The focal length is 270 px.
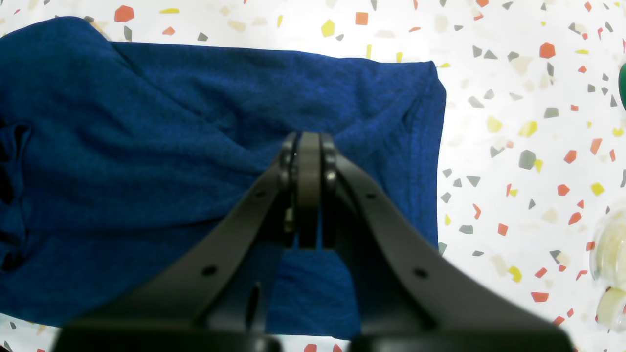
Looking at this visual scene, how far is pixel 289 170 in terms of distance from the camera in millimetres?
94

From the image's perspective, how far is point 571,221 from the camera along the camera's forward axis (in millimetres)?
203

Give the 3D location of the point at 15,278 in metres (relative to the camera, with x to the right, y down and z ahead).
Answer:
(-0.207, 0.071, 0.182)

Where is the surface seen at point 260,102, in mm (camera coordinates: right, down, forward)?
(-37, -52, 189)

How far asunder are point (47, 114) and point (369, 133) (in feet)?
0.738

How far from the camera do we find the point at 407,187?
19.5cm

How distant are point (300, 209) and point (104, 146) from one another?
0.173 m

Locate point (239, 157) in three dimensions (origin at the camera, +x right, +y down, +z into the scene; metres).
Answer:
(-0.049, -0.013, 0.180)

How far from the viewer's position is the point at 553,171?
0.660ft

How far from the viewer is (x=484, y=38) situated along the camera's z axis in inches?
7.77

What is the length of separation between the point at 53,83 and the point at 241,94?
5.08 inches

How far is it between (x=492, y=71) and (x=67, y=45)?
30.1 centimetres

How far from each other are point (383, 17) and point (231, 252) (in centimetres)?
20.1

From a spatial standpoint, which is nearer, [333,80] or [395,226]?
[395,226]

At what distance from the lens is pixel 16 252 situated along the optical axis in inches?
7.21

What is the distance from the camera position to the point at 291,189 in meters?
0.092

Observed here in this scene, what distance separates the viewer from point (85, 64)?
179 mm

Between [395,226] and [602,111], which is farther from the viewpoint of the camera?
[602,111]

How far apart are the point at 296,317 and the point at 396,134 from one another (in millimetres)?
150

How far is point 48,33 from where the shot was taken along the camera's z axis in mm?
181
